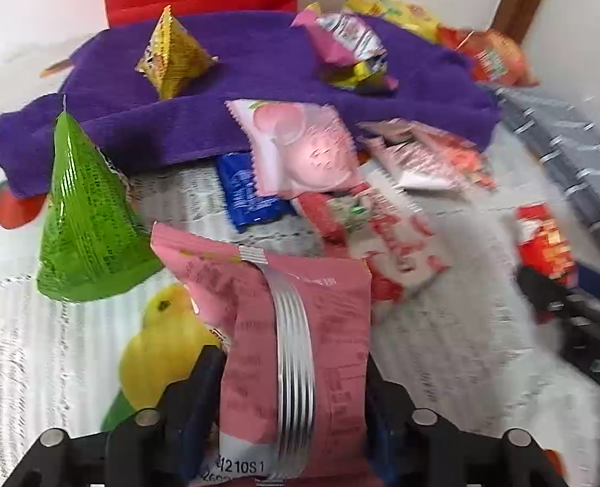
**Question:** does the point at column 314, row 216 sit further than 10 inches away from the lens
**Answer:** No

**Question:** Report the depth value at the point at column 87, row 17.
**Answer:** 12.5 inches

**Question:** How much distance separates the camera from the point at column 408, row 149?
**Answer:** 7.1 inches

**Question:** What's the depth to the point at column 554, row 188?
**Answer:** 9.9 inches

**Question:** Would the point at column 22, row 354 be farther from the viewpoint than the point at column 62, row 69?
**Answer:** No

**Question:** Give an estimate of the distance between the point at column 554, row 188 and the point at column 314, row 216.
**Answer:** 10.6 inches

